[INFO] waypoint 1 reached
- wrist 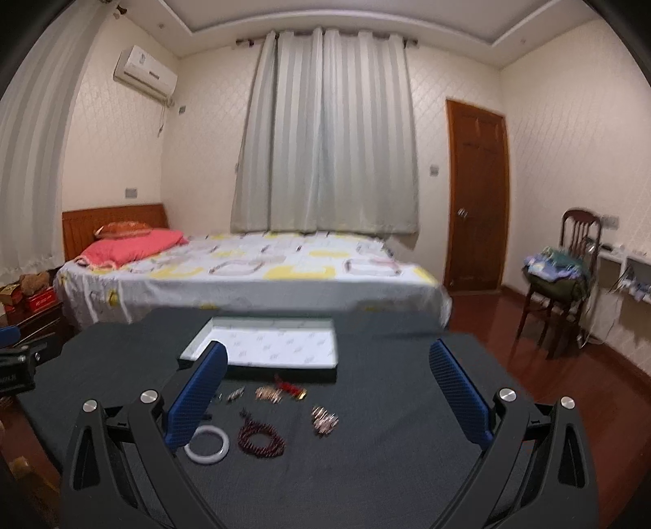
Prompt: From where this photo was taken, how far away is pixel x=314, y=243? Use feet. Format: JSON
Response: {"estimate_ft": 5.5}

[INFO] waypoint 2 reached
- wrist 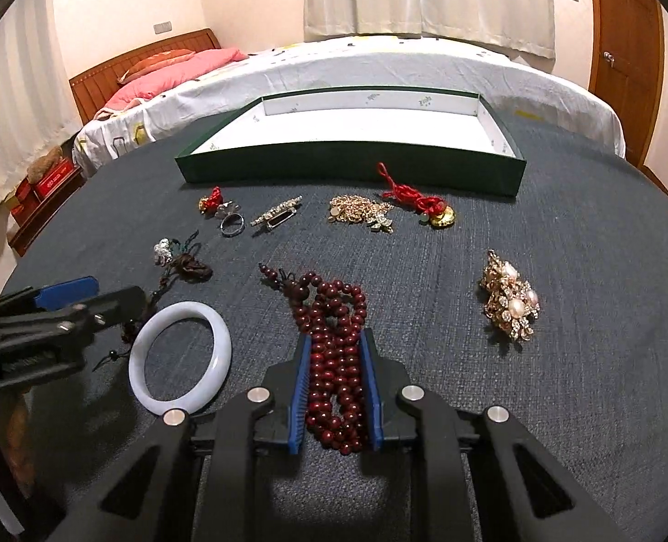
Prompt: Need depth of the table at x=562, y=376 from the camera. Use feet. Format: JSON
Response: {"estimate_ft": 0.3}

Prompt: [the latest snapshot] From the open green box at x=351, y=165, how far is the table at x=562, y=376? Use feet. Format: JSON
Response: {"estimate_ft": 0.7}

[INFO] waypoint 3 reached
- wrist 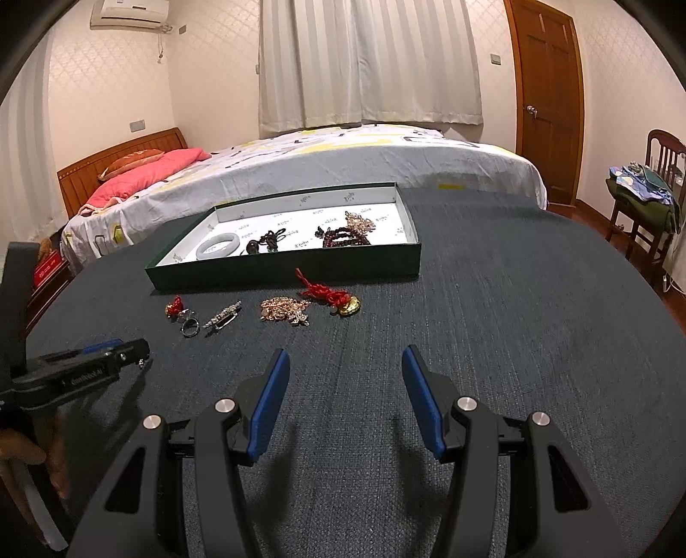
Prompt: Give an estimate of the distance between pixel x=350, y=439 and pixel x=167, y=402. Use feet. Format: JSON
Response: {"estimate_ft": 0.5}

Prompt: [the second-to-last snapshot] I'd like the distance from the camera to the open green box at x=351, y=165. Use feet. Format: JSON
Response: {"estimate_ft": 0.7}

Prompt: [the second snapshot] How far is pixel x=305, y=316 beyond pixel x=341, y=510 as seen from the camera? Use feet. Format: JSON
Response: {"estimate_ft": 0.2}

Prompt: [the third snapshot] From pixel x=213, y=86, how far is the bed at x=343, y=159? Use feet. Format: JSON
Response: {"estimate_ft": 6.6}

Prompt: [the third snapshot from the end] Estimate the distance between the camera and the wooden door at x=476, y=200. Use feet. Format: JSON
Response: {"estimate_ft": 7.0}

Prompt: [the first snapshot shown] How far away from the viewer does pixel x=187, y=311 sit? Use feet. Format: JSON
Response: {"estimate_ft": 2.5}

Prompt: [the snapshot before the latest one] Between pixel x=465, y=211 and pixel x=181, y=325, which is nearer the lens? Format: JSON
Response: {"estimate": "pixel x=181, y=325"}

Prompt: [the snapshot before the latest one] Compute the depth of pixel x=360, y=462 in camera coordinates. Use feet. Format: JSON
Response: {"estimate_ft": 0.3}

